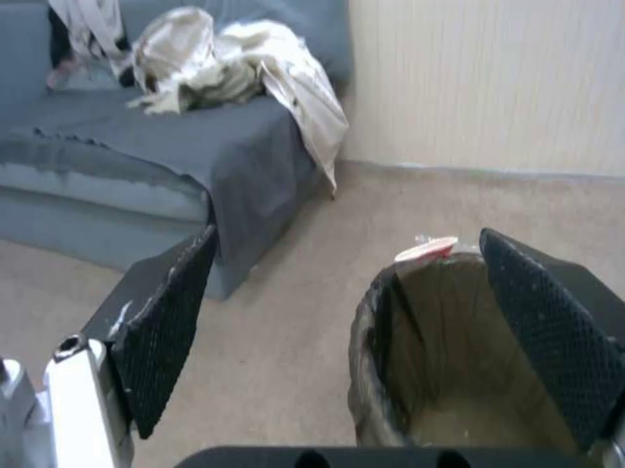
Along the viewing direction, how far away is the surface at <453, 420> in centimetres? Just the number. 45.0
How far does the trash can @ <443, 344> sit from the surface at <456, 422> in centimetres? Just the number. 10.5
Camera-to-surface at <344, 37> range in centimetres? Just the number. 107.3
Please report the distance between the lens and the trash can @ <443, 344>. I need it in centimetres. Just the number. 41.0
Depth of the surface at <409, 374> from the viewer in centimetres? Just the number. 42.3
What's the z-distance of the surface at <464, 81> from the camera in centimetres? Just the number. 107.3
